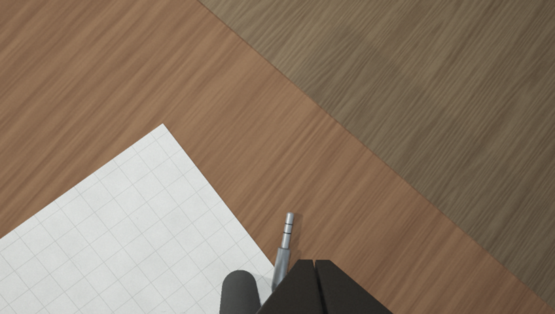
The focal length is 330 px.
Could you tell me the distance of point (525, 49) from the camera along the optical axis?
4.086 ft

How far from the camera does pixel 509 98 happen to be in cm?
122.9

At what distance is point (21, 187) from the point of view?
0.259 meters

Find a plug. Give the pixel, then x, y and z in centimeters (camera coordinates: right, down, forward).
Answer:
[283, 253], at (0.5, 7.9, 27.2)

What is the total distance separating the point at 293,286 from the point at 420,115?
4.002 ft

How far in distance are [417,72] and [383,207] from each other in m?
1.035

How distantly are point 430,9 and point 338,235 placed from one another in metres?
1.198

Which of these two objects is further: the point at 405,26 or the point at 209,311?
the point at 405,26

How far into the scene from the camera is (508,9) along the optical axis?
1.242 metres

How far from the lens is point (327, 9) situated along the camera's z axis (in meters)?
1.150

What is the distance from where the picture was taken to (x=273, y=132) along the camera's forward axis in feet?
0.940

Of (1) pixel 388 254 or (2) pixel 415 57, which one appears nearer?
(1) pixel 388 254

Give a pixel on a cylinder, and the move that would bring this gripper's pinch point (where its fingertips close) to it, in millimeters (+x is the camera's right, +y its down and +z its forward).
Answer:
(239,294), offset (-36, 53, 119)

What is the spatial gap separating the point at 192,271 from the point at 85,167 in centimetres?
11.9

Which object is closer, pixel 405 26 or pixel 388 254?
pixel 388 254

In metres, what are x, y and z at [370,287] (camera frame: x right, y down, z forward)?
(0.082, 0.115, 0.293)

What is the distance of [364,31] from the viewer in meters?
1.165

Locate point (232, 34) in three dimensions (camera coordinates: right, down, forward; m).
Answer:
(-0.039, -0.105, 0.285)

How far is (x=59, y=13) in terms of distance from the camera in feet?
0.877
